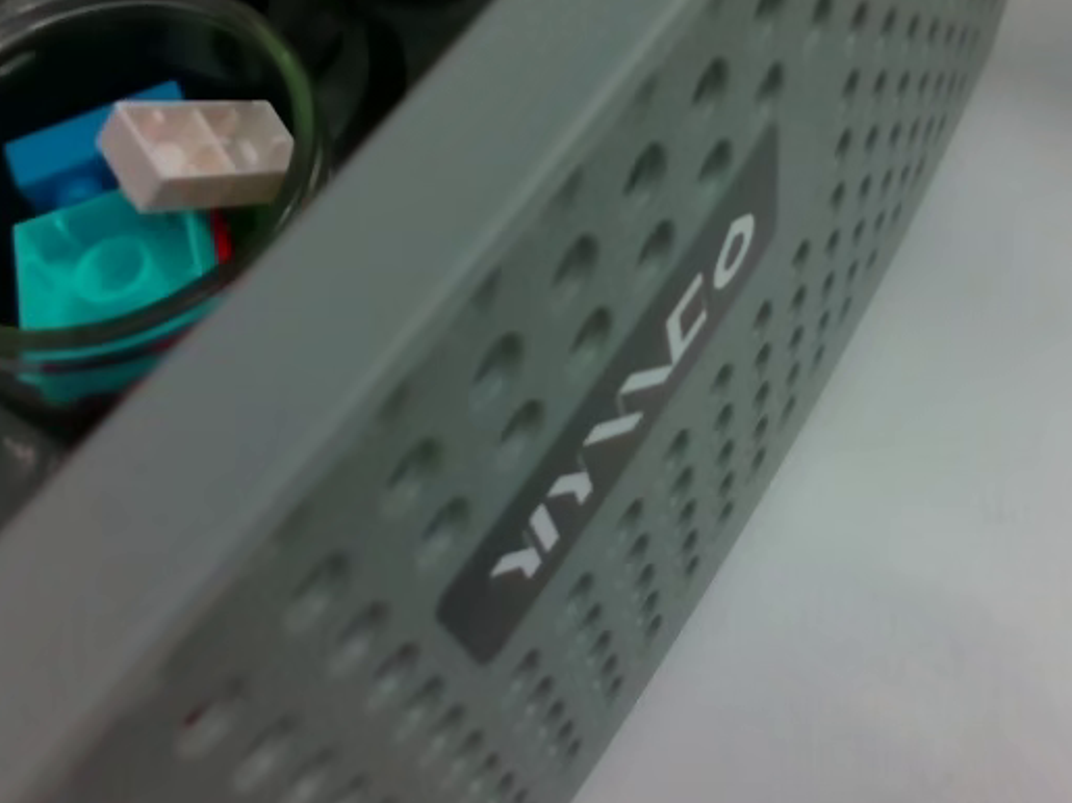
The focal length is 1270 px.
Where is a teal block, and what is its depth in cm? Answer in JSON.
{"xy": [100, 261], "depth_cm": 22.6}
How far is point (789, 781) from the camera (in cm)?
20.2
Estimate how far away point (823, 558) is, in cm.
21.8
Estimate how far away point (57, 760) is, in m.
0.059
